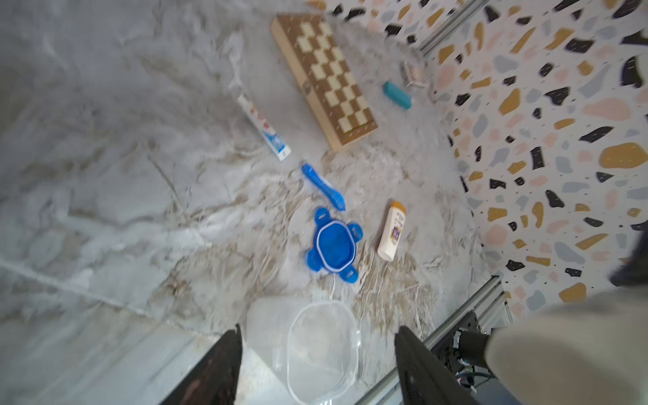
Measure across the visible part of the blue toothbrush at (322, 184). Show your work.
Physical size: about 10.6 cm
Opposite edges: (304, 164), (345, 208)
Size in the image = sqrt((345 - 304)^2 + (208 - 164)^2) = 60 px
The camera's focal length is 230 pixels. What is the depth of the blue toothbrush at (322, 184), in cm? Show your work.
Depth = focal length * physical size / size in the image = 230 * 10.6 / 60 = 40.6 cm
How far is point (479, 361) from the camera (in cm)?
45.5
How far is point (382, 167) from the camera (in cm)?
52.2
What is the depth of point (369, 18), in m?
0.583
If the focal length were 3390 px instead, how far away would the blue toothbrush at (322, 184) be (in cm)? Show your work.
Depth = focal length * physical size / size in the image = 3390 * 10.6 / 60 = 598.9 cm
